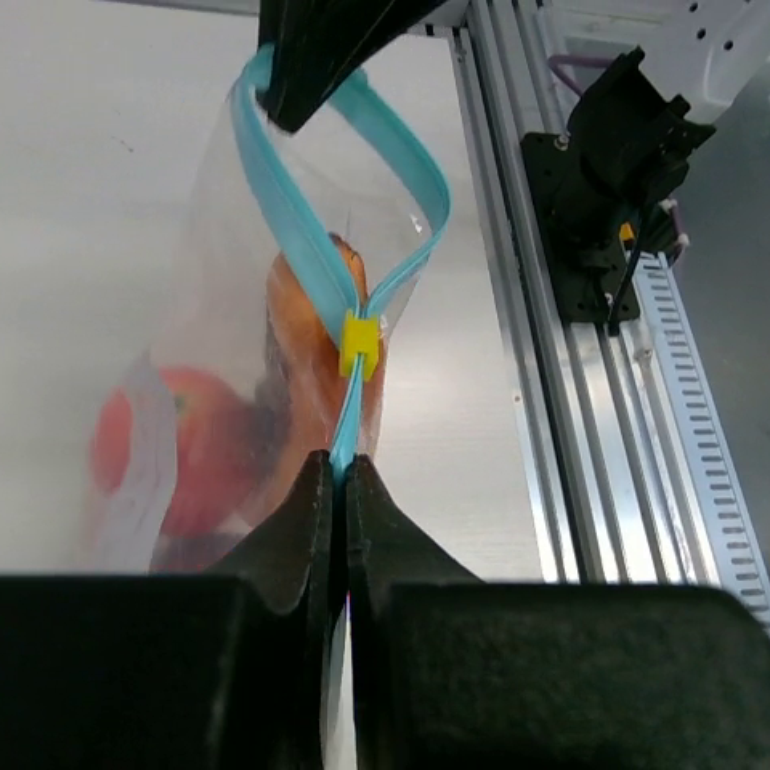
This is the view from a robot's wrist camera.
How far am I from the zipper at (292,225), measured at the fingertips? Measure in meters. 0.06 m
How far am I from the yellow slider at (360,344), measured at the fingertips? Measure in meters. 0.03 m
